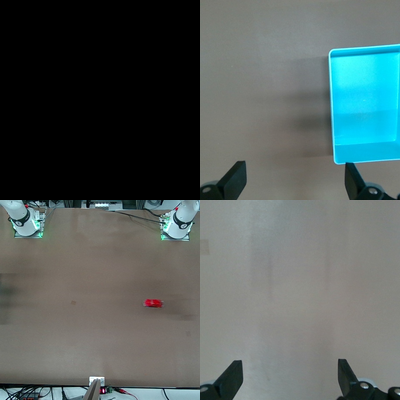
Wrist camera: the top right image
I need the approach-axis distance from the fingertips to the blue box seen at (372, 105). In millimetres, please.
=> Around 387 mm forward.
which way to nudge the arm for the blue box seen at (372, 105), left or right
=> Should be right.
